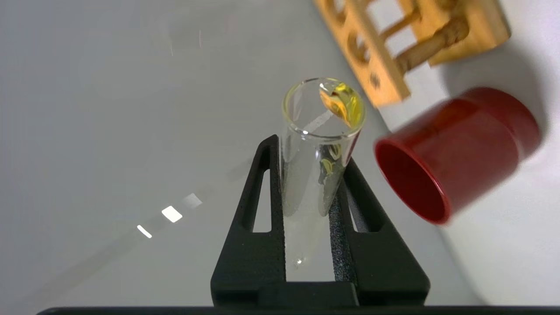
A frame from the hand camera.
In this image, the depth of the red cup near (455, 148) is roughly 189 mm.
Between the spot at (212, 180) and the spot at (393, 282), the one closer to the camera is the spot at (393, 282).
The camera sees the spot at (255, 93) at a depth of 383 mm.
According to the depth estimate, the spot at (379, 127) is 411 mm from the camera.
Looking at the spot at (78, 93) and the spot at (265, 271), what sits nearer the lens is the spot at (265, 271).
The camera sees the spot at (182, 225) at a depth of 395 mm.
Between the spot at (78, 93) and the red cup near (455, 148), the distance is 418 mm.
